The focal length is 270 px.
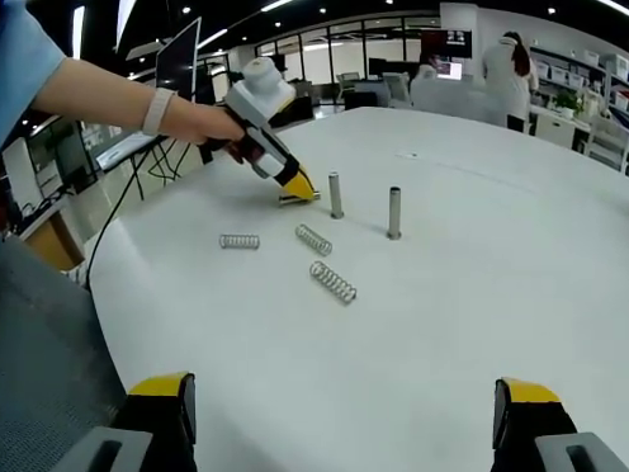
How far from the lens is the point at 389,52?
465.4cm

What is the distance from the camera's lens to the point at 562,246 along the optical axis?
232mm

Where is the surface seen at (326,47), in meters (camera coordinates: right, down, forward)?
(0.159, -4.302, 5.031)

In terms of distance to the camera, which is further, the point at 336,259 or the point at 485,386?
the point at 336,259

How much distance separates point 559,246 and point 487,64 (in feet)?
7.900

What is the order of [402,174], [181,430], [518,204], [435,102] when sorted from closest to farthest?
[181,430]
[518,204]
[402,174]
[435,102]

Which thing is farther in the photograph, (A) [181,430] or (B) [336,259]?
(B) [336,259]

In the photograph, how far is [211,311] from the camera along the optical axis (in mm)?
236

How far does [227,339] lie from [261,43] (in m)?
7.129

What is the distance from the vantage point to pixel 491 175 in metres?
0.408

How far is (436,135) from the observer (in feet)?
2.115

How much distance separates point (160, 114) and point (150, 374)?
270mm

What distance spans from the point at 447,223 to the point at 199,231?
0.334m

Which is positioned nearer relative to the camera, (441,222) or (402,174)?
(441,222)

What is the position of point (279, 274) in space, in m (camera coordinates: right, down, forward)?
(-0.035, 0.038, 0.265)

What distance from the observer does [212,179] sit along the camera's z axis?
548 millimetres

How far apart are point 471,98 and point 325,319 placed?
1184mm

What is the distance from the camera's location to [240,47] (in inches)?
209.27

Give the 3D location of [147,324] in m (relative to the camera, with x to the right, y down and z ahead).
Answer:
(-0.177, 0.086, 0.231)

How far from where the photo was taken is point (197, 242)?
1.125 feet

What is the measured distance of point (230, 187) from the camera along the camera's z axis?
49.1 centimetres

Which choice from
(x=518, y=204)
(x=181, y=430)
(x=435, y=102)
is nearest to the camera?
(x=181, y=430)

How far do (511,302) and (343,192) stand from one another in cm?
27.6
